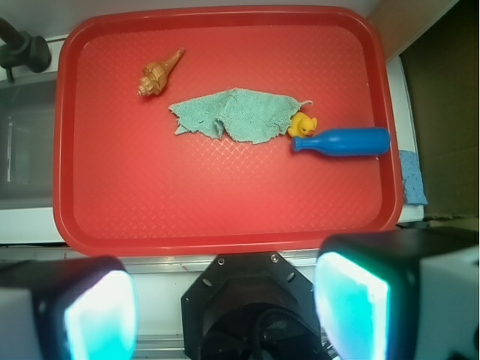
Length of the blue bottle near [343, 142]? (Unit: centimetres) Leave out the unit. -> 11.8
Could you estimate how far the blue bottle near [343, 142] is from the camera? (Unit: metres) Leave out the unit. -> 0.282
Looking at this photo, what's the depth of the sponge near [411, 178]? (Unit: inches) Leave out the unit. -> 11.5
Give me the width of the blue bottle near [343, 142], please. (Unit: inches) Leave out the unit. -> 1.3
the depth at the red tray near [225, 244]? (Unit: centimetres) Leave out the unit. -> 27.9
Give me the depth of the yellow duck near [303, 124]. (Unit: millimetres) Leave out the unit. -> 291
